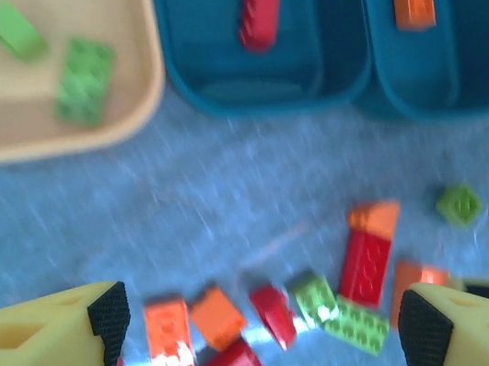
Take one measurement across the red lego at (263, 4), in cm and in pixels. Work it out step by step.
Actual span ≈ 3.1 cm
Edges: (242, 2), (278, 6)
Span in the image = √((278 − 242)² + (6 − 2)²) = 36 px
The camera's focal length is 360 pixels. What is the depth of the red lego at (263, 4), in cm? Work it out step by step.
Depth = focal length × actual span / span in the image = 360 × 3.1 / 36 = 31.0 cm
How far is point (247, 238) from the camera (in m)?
0.32
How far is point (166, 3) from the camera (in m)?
0.30
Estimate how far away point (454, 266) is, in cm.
38.0
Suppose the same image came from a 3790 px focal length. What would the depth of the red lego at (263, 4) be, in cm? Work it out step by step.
Depth = focal length × actual span / span in the image = 3790 × 3.1 / 36 = 326.4 cm
